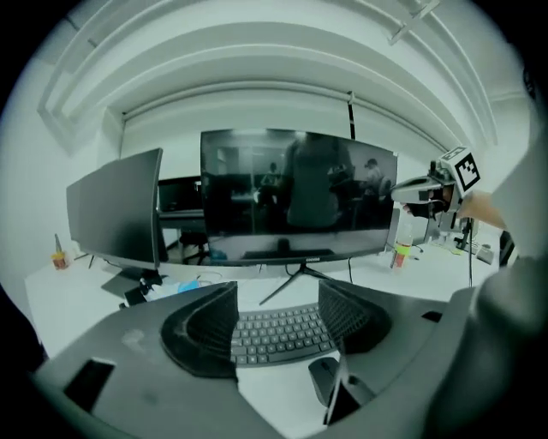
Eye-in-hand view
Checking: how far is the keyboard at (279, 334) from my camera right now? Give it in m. 0.226
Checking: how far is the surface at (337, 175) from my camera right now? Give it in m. 0.324
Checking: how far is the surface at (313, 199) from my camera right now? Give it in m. 0.334
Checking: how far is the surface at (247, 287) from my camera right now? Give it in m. 0.410
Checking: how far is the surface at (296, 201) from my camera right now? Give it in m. 0.332
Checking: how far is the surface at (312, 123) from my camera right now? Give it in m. 0.673
